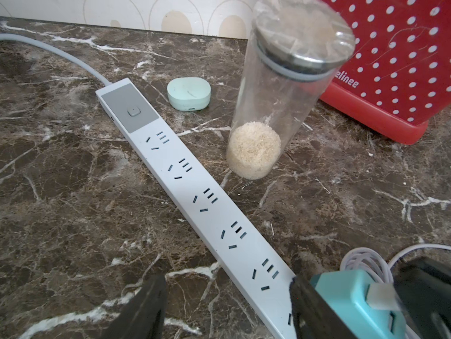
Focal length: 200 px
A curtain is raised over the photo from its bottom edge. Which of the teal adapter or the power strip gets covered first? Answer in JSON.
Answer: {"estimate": "the teal adapter"}
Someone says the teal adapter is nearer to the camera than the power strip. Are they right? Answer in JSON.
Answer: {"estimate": "yes"}
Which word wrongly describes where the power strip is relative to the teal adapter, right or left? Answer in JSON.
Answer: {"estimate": "right"}
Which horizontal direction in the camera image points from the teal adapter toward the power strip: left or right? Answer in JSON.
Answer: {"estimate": "left"}
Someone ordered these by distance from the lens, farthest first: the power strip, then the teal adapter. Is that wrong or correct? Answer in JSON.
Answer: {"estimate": "correct"}
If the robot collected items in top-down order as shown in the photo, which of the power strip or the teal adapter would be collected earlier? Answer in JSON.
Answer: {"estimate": "the power strip"}
